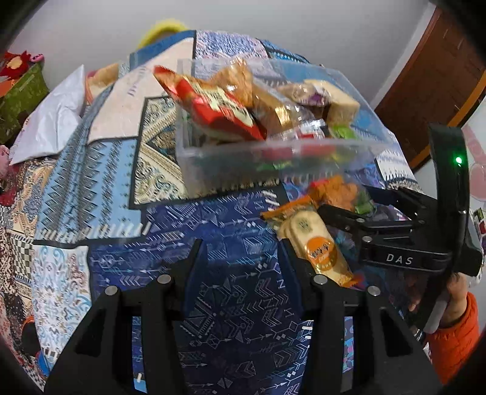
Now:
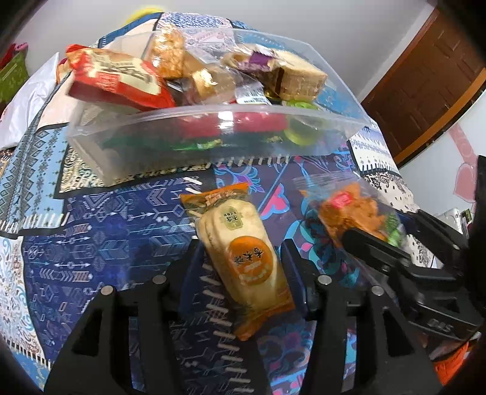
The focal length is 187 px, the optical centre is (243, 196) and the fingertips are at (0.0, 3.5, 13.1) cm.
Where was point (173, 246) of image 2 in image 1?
[263, 245]
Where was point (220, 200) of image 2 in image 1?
[294, 213]
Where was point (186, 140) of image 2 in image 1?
[269, 162]
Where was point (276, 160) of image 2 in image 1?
[325, 175]
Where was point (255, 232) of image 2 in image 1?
[321, 233]
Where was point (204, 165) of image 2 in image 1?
[274, 180]
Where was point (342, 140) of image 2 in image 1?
[371, 158]
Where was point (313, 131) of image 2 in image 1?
[353, 153]
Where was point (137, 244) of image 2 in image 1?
[232, 245]
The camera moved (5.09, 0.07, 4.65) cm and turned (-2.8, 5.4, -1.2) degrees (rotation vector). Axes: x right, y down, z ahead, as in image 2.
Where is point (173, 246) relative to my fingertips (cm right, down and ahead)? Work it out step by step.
In image 1: (263, 245)
Lens distortion: too large to triangulate
Depth by eye ≈ 12.2 cm
Right of the camera ≈ -5.0 cm
Down from the camera ≈ 3.5 cm
Offset = (right, down, depth) − fingertips = (-5.0, 3.5, 12.2) − (0.0, 3.5, 13.1) = (-5.0, 0.0, -0.9) cm
Is that point where the fingertips would close? maybe
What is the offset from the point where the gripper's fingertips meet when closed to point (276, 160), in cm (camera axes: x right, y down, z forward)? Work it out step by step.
In image 1: (325, 175)
Lens distortion: too large to triangulate
Depth by eye ≈ 18.5 cm
Right of the camera = (x − centre x) × depth / focal length = (276 − 243) × 18.5 / 187 = 3.3 cm
Down from the camera = (y − centre y) × depth / focal length = (160 − 196) × 18.5 / 187 = -3.6 cm
Offset = (right, down, depth) − fingertips = (3.3, -3.6, 18.5) − (0.0, 3.5, 13.1) = (3.3, -7.1, 5.4) cm
Is that point where the fingertips would close? no
